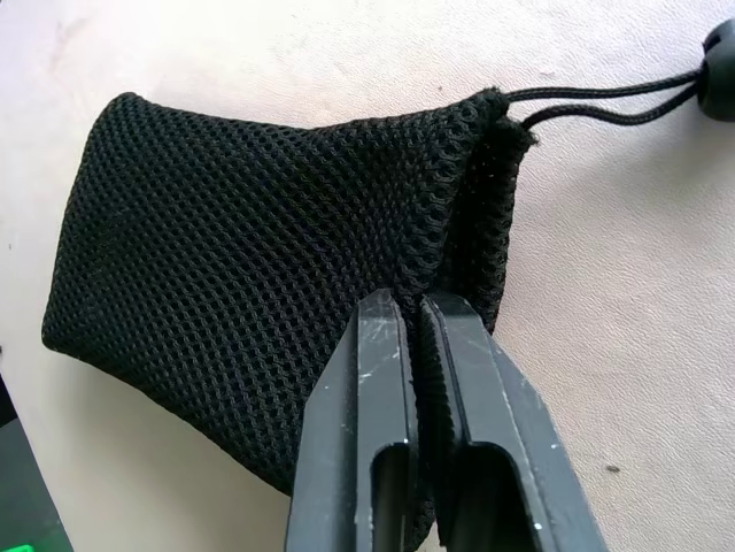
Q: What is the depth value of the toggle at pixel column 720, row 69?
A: 9.0cm.
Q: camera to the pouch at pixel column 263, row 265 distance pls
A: 11.1cm.
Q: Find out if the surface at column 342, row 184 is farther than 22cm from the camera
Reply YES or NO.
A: NO.
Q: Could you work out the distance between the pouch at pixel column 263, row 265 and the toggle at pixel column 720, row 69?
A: 10.6cm.
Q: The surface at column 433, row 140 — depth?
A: 8.7cm.
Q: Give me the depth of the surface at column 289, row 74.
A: 15.5cm.
